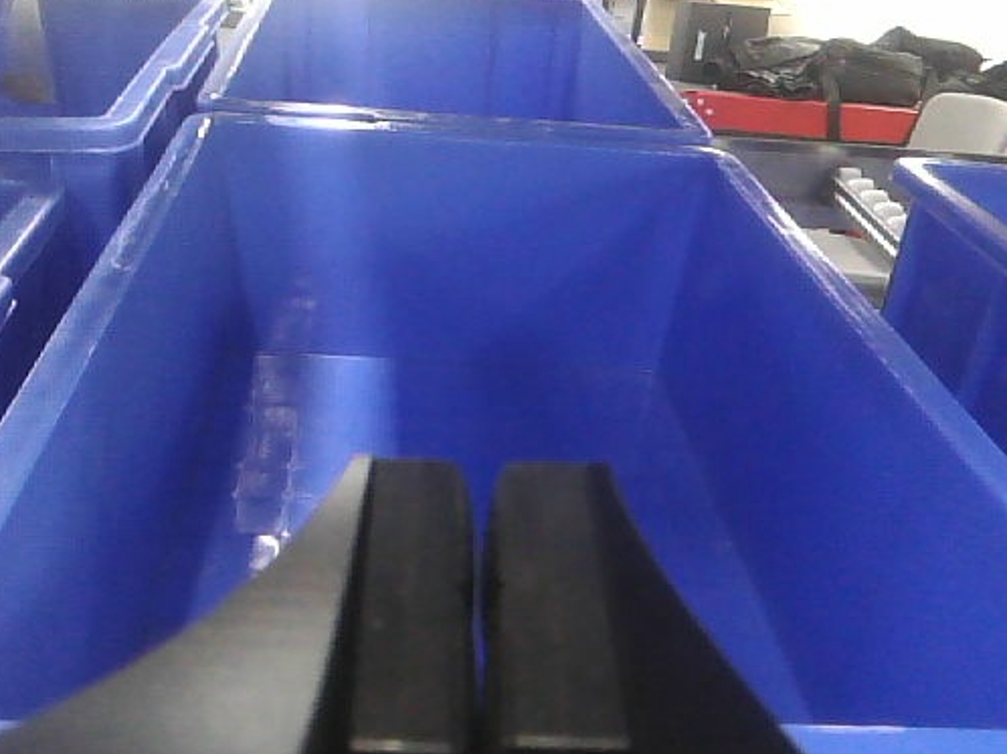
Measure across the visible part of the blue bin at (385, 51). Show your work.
Actual size ~ 34.2 cm
Endpoints: (237, 41), (655, 71)
Apparent size = sqrt((655 - 237)**2 + (71 - 41)**2) = 419 px
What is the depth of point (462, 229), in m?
0.67
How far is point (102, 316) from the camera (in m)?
0.40
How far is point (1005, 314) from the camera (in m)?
0.55
